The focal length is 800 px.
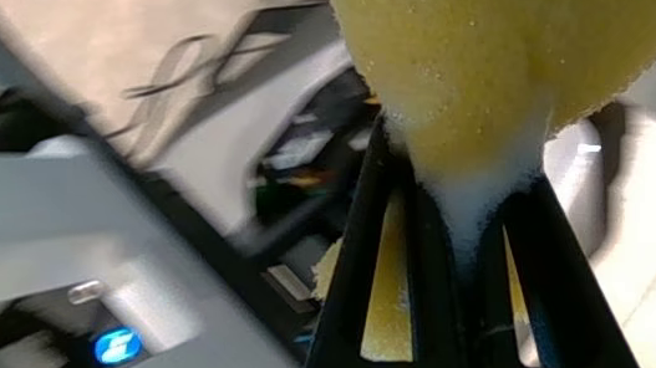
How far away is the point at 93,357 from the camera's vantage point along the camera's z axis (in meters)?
0.440

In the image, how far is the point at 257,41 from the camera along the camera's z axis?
121.7cm

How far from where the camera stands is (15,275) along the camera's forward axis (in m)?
0.324

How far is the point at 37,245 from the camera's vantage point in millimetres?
318

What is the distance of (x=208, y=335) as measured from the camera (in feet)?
1.211

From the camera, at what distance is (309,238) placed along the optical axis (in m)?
1.056

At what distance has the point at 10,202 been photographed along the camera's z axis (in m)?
0.318

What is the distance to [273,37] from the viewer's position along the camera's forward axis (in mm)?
1184
